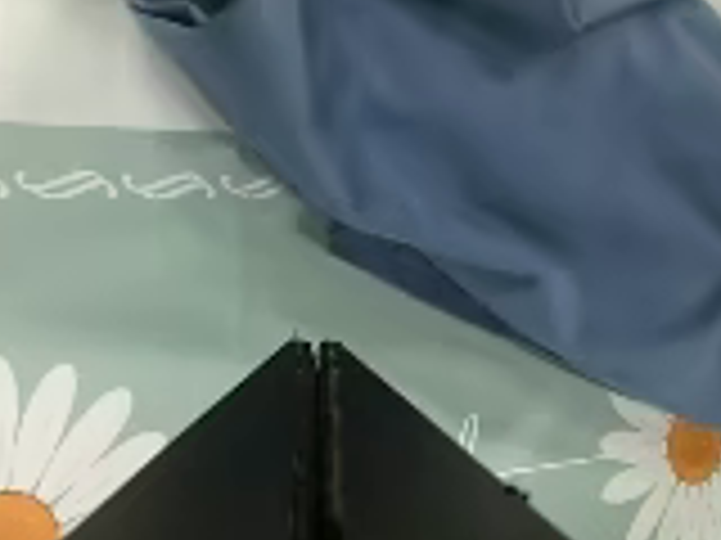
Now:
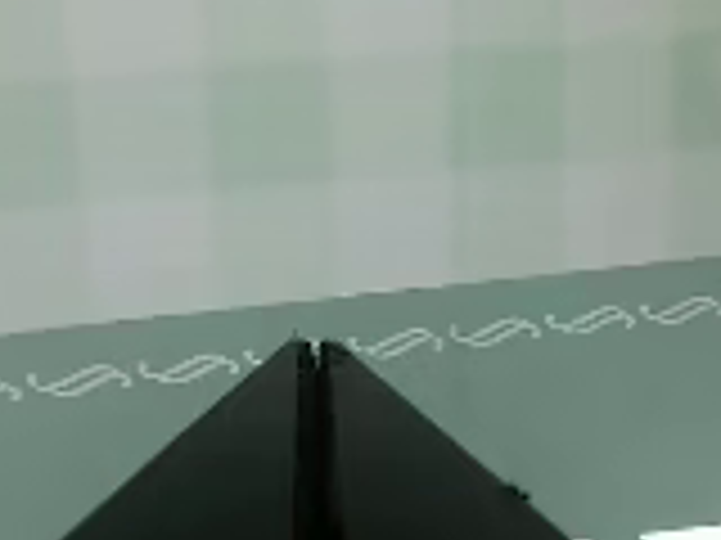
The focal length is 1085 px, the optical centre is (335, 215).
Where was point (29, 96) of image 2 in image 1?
out of view
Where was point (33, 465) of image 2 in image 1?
out of view
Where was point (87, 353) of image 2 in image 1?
out of view
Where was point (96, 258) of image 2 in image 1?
out of view
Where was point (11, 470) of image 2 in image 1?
out of view
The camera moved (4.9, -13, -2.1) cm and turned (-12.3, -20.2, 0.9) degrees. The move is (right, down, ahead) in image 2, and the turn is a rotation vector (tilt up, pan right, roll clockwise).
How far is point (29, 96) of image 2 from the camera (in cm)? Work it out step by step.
Match in image 1: out of view, so can't triangulate
Depth ~ 32.4 cm
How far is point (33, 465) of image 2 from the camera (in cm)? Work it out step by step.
Match in image 1: out of view, so can't triangulate
Depth ~ 34.7 cm
